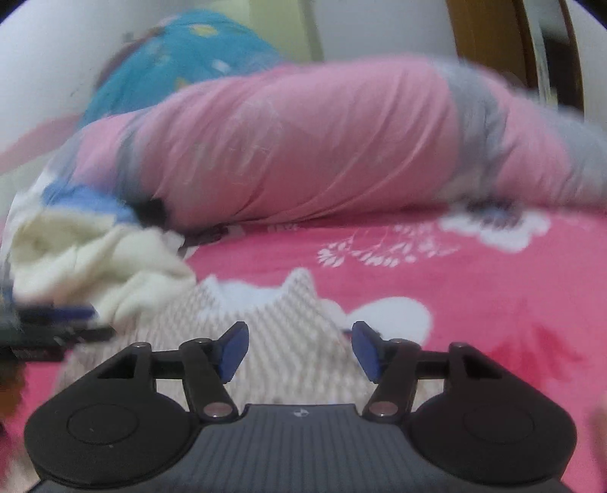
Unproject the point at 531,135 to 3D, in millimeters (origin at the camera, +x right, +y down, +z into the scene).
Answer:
(432, -233, 364)

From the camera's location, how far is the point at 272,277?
15.58 inches

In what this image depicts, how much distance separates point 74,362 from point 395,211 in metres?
0.548

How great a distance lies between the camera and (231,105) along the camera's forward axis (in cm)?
37.8

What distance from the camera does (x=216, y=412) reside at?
5.6cm

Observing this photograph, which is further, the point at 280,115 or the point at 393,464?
the point at 280,115

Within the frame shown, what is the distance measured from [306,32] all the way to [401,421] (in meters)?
2.057

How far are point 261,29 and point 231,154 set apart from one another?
66.97 inches

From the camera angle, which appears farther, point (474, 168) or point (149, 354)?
point (474, 168)

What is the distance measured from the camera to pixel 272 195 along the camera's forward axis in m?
0.458

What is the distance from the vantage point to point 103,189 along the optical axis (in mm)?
477

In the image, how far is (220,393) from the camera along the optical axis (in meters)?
0.063

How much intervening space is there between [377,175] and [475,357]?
14.69 inches

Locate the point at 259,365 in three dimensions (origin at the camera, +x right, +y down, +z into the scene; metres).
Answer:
(-0.039, 0.098, 0.250)

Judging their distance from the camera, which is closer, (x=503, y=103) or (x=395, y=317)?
(x=395, y=317)

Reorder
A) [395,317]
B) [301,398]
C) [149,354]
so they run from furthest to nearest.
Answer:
1. [395,317]
2. [301,398]
3. [149,354]

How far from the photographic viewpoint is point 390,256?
380mm

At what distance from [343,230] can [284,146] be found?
0.162 metres

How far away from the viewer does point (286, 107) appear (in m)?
0.364

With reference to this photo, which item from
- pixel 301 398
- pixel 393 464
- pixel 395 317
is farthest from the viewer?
pixel 395 317

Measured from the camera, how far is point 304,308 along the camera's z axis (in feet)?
0.918

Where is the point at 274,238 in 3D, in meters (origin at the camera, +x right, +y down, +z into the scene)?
(-0.047, -0.034, 0.478)

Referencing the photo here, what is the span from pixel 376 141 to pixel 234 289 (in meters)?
0.283
